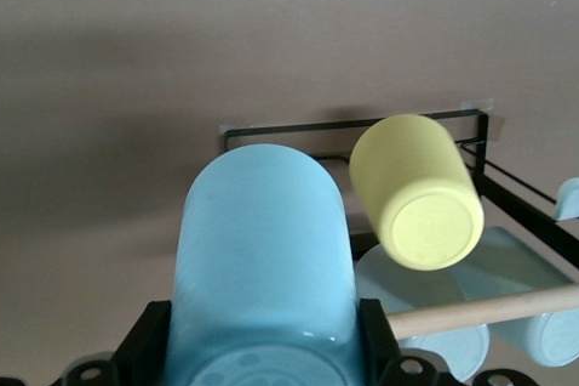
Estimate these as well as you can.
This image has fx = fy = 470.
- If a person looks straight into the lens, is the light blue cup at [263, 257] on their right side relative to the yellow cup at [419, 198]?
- yes
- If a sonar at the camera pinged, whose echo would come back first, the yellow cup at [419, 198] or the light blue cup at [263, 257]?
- the light blue cup
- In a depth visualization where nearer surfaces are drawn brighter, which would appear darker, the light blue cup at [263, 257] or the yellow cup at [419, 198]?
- the yellow cup
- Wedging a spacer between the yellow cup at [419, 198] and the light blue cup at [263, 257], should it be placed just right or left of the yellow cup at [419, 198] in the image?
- left
